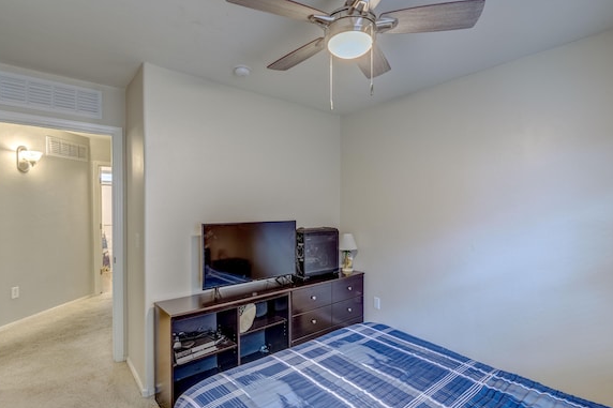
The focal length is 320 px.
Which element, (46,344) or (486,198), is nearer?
(486,198)

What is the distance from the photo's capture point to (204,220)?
2659mm

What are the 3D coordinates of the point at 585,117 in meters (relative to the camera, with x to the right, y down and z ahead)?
(1.81, -0.56, 2.12)

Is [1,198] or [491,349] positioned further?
[1,198]

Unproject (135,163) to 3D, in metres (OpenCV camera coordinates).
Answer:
(-1.41, -0.33, 2.57)

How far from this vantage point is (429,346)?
1.97 metres

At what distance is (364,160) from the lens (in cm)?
353

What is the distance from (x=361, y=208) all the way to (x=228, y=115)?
172 centimetres

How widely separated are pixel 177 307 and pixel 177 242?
53cm

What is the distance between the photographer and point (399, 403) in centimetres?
140

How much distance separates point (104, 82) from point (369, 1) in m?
2.45

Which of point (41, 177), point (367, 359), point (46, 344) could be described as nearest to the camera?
point (367, 359)

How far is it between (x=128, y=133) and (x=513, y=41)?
9.99 ft

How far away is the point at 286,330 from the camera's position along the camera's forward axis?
279cm

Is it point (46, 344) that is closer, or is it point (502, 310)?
point (502, 310)

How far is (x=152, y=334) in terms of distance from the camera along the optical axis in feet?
7.68

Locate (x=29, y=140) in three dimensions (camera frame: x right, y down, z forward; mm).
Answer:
(-3490, -795, 3895)

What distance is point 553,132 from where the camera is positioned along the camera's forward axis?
2.24m

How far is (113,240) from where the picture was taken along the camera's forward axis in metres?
2.79

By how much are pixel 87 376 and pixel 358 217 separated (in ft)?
9.57

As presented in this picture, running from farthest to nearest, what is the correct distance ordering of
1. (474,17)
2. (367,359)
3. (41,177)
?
1. (41,177)
2. (367,359)
3. (474,17)

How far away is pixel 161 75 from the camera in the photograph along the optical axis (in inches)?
95.6

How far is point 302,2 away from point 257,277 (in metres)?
2.06
